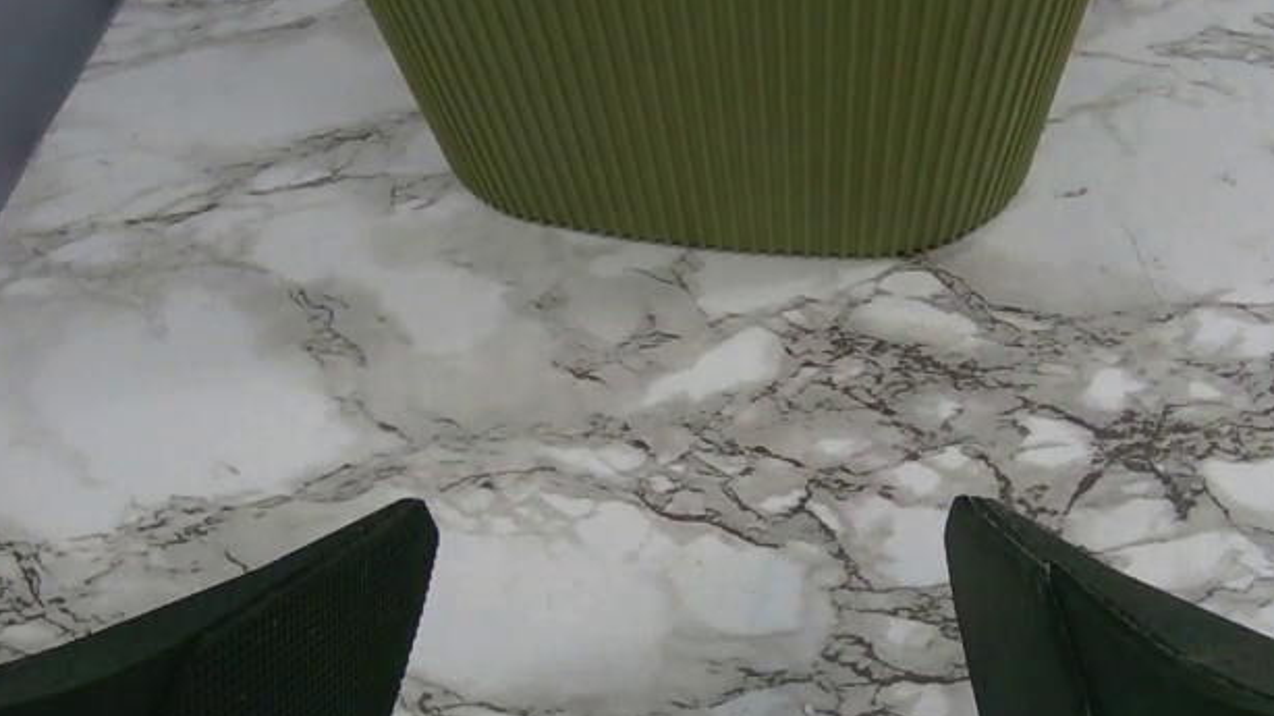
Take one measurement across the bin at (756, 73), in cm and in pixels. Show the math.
Physical span ~ 17.8 cm
Opposite edges: (405, 76), (1059, 76)
Apparent span = 1059 - 405 = 654 px
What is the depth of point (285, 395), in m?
0.254
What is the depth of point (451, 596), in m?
0.217
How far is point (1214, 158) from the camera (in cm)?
27.9
